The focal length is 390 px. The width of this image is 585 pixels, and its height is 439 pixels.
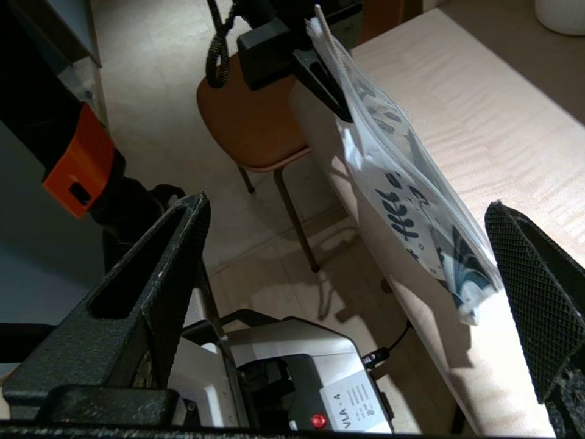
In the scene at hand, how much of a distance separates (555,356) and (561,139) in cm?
32.6

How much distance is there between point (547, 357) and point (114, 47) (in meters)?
2.854

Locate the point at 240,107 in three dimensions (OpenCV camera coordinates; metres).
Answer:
(-0.128, -0.279, 0.981)

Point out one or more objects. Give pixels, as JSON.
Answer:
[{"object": "bag", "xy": [405, 200]}]

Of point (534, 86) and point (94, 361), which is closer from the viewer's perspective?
point (94, 361)

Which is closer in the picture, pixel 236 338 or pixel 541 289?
pixel 541 289

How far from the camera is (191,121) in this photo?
6.020 ft

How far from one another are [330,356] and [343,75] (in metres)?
0.678

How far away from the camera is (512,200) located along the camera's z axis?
12.53 inches

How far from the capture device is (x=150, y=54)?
2.270 meters

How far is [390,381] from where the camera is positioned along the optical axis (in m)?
1.048

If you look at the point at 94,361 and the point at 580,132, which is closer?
the point at 94,361

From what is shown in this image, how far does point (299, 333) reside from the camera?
87.4cm

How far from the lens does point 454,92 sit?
39.4cm

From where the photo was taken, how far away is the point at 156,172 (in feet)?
5.675

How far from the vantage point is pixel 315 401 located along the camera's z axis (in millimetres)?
787

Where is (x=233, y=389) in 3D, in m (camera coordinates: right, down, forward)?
(-0.078, 0.227, 0.530)

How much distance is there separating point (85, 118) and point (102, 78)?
7.002 ft
